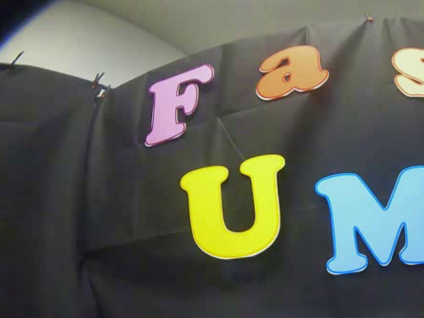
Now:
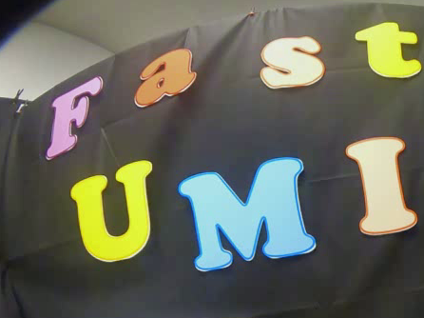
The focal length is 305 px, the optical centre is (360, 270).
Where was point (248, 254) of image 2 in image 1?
[384, 259]
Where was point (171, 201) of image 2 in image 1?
[304, 200]
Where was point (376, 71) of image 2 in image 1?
out of view
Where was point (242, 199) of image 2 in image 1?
[383, 203]
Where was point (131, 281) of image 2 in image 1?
[246, 281]
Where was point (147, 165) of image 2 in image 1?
[279, 160]
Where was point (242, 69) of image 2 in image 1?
[372, 73]
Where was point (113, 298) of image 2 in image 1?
[221, 298]
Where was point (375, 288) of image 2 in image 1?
out of view
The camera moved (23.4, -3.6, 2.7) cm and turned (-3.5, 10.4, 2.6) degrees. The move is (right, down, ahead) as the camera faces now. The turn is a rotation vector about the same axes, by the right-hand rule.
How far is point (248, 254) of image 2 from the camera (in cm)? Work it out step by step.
Same point in image 1: (384, 259)
Lens distortion: too large to triangulate
Depth ≈ 81.7 cm
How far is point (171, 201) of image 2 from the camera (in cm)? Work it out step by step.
Same point in image 1: (304, 200)
Lens distortion: too large to triangulate
Depth ≈ 74.5 cm
